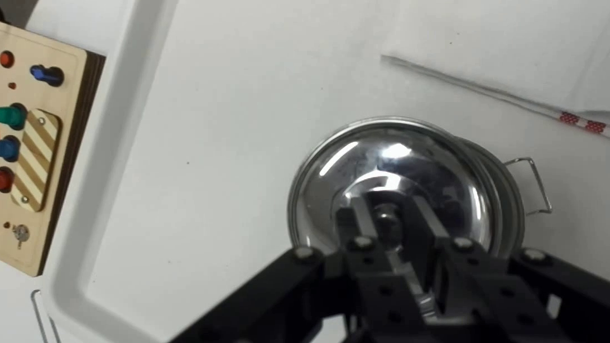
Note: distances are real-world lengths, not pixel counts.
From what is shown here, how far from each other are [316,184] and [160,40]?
212mm

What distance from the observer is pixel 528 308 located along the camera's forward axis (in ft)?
0.299

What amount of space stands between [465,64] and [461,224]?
0.381ft

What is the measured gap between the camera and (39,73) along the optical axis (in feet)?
1.032

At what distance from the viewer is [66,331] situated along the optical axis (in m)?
0.384

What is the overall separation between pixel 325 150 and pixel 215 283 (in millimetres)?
187

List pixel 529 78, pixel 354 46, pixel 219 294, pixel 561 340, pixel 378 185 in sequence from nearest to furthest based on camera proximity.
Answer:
pixel 561 340 → pixel 378 185 → pixel 529 78 → pixel 354 46 → pixel 219 294

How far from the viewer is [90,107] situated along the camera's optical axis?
34.3cm

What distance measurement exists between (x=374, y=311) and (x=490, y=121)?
0.204 m

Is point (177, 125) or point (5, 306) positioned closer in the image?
point (177, 125)

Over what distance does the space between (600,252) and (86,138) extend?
36.6cm

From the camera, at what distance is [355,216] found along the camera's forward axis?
0.155 meters

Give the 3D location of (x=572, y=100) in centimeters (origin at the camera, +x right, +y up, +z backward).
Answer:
(14.9, 4.0, -22.7)

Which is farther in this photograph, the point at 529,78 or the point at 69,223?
the point at 69,223

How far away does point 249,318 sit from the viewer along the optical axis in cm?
9.5

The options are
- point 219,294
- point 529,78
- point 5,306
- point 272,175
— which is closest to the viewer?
point 529,78

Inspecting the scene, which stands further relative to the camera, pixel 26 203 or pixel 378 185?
pixel 26 203

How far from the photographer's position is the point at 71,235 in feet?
1.123

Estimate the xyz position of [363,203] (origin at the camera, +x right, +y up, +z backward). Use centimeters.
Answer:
(2.3, -1.3, -16.1)

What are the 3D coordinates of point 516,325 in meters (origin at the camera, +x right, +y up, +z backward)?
(0.045, -0.033, -0.086)

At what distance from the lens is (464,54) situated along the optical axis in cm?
24.6

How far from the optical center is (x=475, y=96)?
0.259m

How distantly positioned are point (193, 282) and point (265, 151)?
0.124 m
